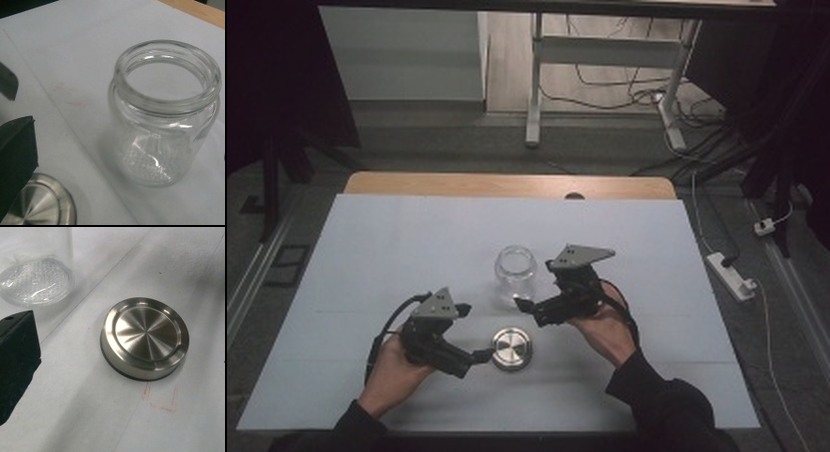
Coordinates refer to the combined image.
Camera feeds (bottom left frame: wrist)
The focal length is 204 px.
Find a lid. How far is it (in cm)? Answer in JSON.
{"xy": [144, 337], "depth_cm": 16.0}
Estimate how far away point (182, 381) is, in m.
0.164
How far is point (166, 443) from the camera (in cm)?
13.7
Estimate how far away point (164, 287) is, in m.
0.218
